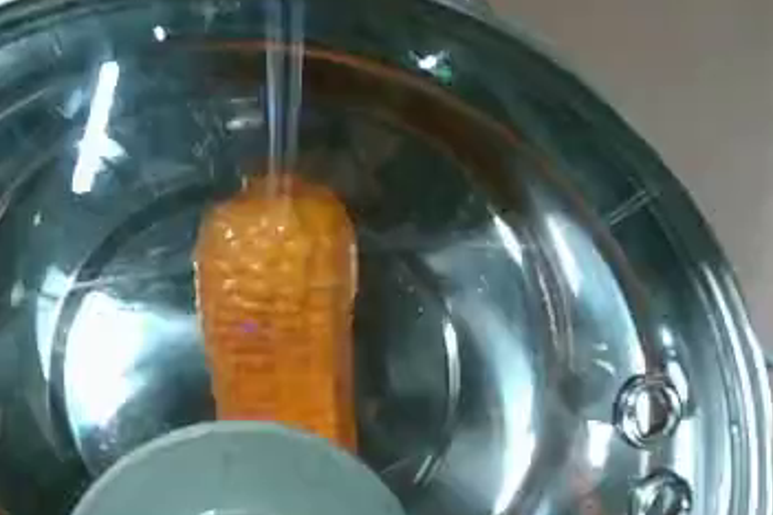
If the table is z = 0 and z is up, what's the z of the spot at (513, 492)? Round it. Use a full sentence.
Relative to the table, the height of the spot at (513, 492) is 7 cm.
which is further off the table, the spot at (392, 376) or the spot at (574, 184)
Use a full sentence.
Of the spot at (392, 376) and the spot at (574, 184), the spot at (574, 184) is higher.
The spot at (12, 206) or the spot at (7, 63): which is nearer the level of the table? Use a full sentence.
Of the spot at (12, 206) and the spot at (7, 63), the spot at (12, 206) is lower.
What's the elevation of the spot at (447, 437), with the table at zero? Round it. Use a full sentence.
Relative to the table, the height of the spot at (447, 437) is 5 cm.
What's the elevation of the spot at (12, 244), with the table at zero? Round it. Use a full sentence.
Relative to the table, the height of the spot at (12, 244) is 7 cm.
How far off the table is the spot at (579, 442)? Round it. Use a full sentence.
Relative to the table, the height of the spot at (579, 442) is 10 cm.
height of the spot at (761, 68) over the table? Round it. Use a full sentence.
Measured up from the table, the spot at (761, 68) is at 0 cm.
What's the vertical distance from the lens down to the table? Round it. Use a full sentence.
The camera is 31 cm above the table.
